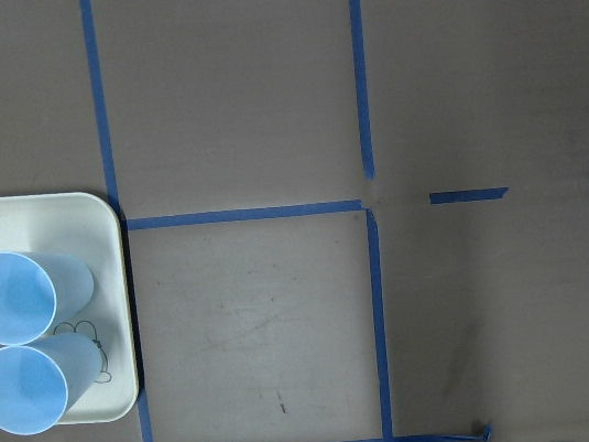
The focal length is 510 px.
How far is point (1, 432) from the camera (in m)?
0.510
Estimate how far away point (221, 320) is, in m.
0.496
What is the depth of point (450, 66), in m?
0.465
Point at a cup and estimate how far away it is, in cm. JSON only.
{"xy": [47, 374], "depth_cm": 45.8}
